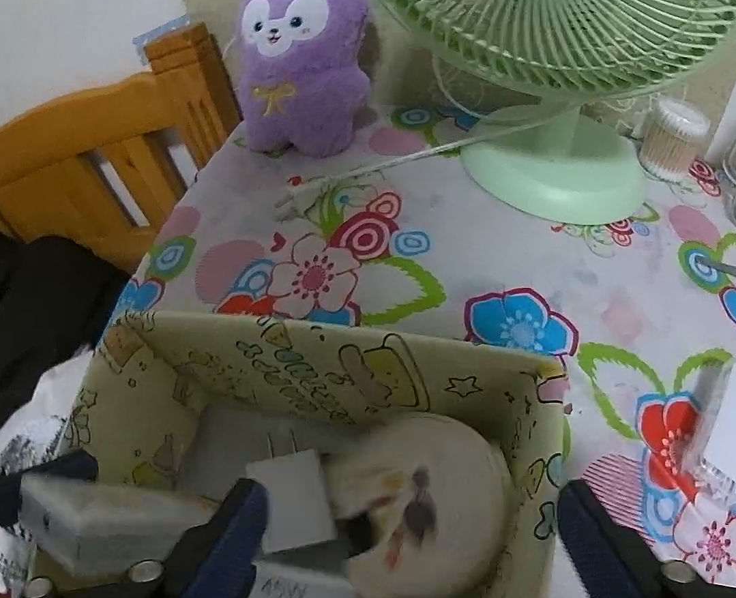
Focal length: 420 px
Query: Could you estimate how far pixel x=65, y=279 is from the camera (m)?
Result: ~0.661m
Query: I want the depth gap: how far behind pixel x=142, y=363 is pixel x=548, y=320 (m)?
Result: ~0.069m
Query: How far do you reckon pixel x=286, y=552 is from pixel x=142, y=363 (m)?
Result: ~0.115m
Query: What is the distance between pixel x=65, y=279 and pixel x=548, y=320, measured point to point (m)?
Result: ~0.816m
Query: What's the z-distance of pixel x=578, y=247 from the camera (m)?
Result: ~0.288m
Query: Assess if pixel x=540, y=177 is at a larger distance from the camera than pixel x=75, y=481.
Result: yes
